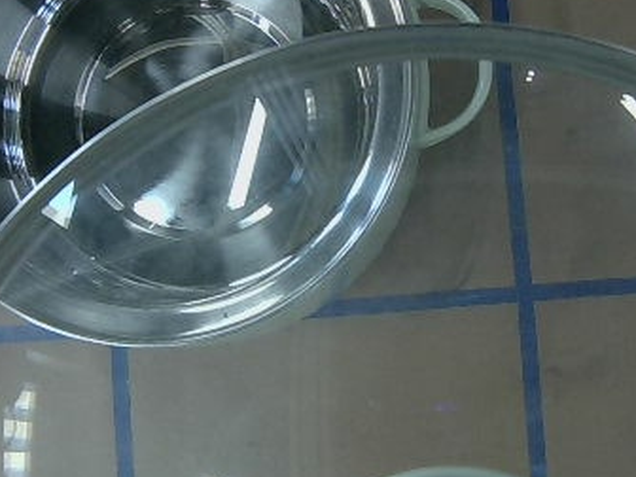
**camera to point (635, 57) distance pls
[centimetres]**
about 19.1 cm

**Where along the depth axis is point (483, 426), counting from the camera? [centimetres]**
about 49.6 cm

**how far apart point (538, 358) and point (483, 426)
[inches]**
about 2.0 in

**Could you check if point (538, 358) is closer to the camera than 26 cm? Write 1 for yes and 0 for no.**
0

